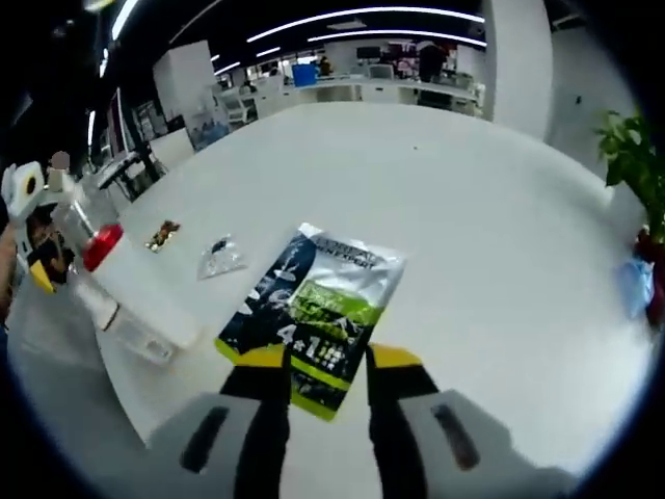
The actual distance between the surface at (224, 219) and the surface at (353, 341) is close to 0.24 meters.
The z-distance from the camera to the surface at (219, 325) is 0.17 meters.
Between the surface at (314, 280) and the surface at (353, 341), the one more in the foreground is the surface at (353, 341).
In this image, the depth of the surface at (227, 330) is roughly 0.17 meters.
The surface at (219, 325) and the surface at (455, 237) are 0.26 meters apart.
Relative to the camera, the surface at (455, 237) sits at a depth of 0.21 meters.
